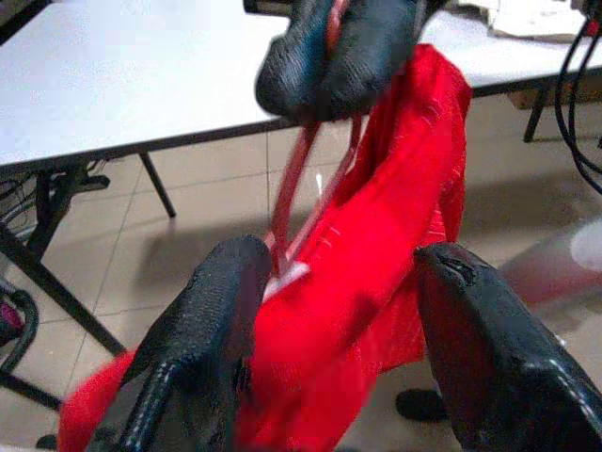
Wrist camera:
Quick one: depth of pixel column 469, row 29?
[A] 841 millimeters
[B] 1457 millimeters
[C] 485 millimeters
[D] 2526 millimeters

[C] 485 millimeters

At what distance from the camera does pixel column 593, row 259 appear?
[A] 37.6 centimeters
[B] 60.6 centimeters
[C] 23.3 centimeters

[A] 37.6 centimeters

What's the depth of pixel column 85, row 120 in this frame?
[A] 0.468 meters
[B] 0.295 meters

[A] 0.468 meters

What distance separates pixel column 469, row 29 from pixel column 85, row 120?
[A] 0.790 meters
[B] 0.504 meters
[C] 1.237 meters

[B] 0.504 meters

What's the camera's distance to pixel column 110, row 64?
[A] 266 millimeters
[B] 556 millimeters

[B] 556 millimeters

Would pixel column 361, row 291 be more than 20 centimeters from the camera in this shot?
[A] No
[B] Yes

[A] No

